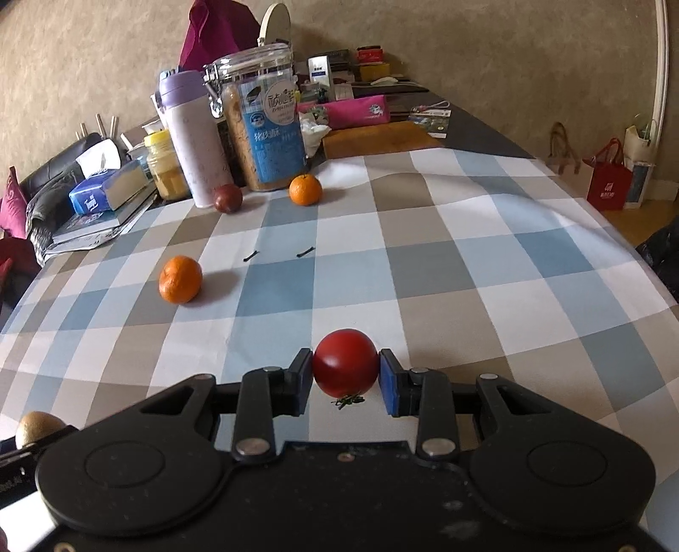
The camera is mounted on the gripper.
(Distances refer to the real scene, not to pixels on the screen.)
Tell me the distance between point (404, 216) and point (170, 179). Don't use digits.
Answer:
Thirty-five centimetres.
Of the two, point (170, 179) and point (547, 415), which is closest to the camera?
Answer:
Point (547, 415).
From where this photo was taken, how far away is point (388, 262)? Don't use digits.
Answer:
Twenty-seven centimetres.
